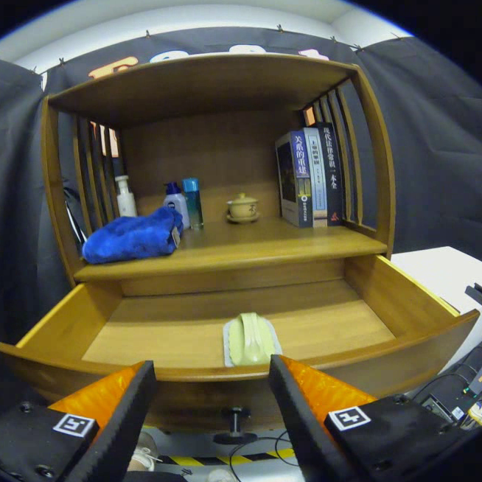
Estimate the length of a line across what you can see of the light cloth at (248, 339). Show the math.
Actual size ≈ 7.9 cm
Edges: (222, 341), (277, 337)
Size in the image = √((277 - 222)² + (341 - 337)²) = 55 px
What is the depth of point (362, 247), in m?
0.341
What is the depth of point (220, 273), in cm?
48.7
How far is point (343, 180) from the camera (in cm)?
43.4
